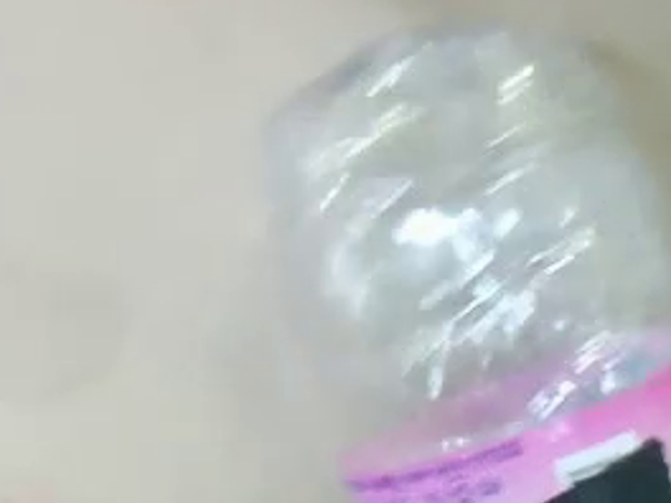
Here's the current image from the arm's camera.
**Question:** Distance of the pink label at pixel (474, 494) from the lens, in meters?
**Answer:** Somewhere near 0.100 m.

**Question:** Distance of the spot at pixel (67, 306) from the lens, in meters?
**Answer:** Somewhere near 0.168 m.

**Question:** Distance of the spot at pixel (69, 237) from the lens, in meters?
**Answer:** Somewhere near 0.167 m.

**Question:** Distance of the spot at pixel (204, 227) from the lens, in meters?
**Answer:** Somewhere near 0.160 m.

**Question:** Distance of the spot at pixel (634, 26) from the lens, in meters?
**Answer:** Somewhere near 0.138 m.

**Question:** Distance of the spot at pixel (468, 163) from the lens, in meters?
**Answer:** Somewhere near 0.104 m.

